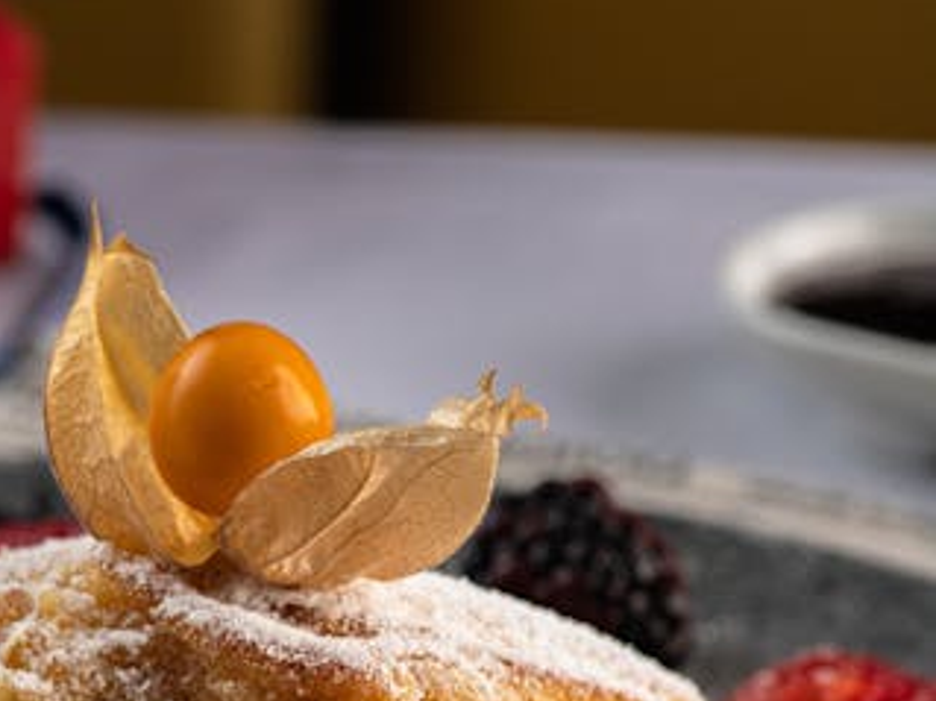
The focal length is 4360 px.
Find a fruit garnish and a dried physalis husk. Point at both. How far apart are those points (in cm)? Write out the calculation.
Fruit garnish: at (245, 459), depth ≈ 39.8 cm
Dried physalis husk: at (118, 409), depth ≈ 40.5 cm
Gap in the image plane ≈ 1.3 cm
Depth gap = 40.5 - 39.8 = 0.7 cm
Total distance = sqrt(gap in the image plane^2 + depth gap^2) = sqrt(1.3^2 + 0.7^2) = 1.5 cm
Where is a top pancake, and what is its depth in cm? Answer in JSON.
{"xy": [291, 679], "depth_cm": 38.6}
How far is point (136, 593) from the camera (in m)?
0.40
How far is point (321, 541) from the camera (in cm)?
39.7
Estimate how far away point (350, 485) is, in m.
0.39
